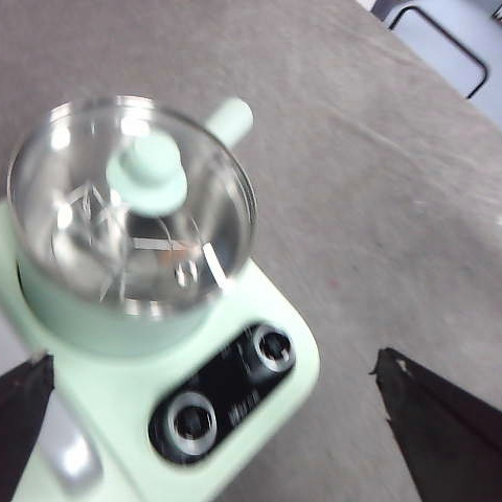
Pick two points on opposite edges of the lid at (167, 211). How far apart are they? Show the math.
Physical span: about 15.5 cm
Edges: (9, 182), (253, 227)
Span in pixels = sqrt((253 - 9)^2 + (227 - 182)^2) = 248 px
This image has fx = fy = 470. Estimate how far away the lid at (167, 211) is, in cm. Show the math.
Distance from the camera = focal length * physical span / span in pixels = 470 * 15.5 / 248 = 29.4 cm
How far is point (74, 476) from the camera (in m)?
0.242
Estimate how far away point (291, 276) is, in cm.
48.7
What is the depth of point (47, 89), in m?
0.511
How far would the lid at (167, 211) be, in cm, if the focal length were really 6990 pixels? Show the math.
Distance from the camera = focal length * physical span / span in pixels = 6990 * 15.5 / 248 = 436.9 cm
